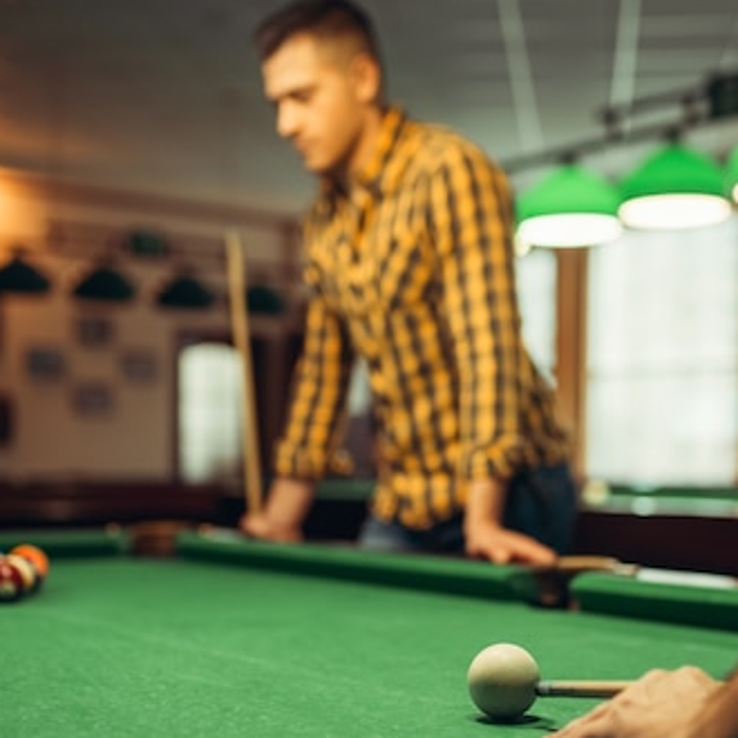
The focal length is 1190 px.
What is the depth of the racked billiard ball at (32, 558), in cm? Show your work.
Endpoints: (13, 547), (47, 575)
True size ~ 9.0 cm
Size in pixels = sqrt((47 - 13)**2 + (575 - 547)**2) = 44 px
Depth = focal length * true size / size in pixels = 1190 * 9.0 / 44 = 243.4 cm
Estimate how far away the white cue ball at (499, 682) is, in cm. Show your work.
Endpoints: (504, 642), (504, 721)
True size ~ 8.0 cm
Size in pixels = 721 - 642 = 79 px
Depth = focal length * true size / size in pixels = 1190 * 8.0 / 79 = 120.5 cm
